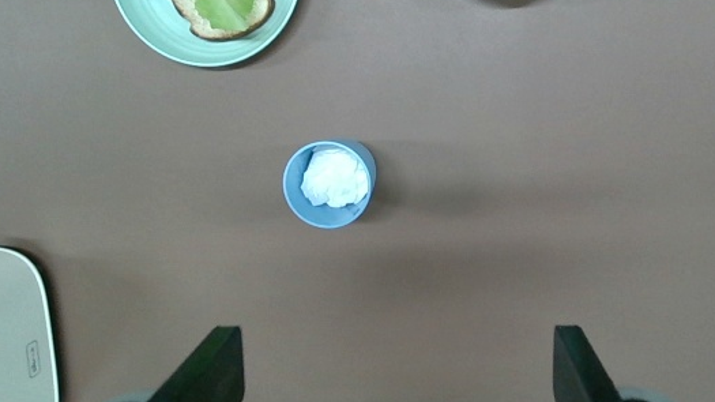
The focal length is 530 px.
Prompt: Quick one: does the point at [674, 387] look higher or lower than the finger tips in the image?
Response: The point at [674, 387] is lower in the image.

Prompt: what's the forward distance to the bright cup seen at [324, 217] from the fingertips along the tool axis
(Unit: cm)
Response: Still 33.3 cm.

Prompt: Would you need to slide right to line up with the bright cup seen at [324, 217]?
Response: No.

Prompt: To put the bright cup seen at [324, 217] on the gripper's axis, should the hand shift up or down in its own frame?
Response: It's down.

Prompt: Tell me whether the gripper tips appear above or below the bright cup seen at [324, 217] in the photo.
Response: The gripper tips appear below the bright cup seen at [324, 217] in the photo.

